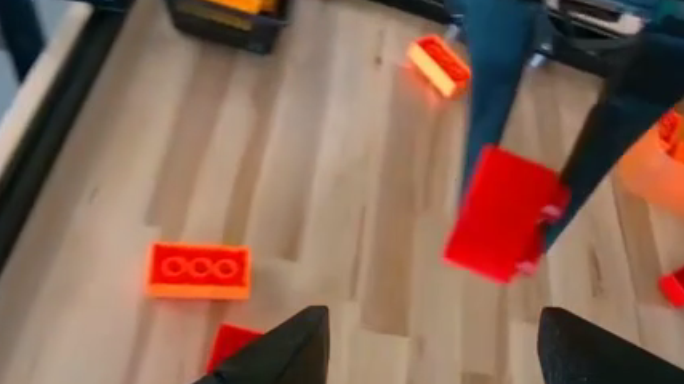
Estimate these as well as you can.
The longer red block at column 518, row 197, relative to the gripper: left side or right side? Right.
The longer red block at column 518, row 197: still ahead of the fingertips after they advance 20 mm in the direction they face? Yes.
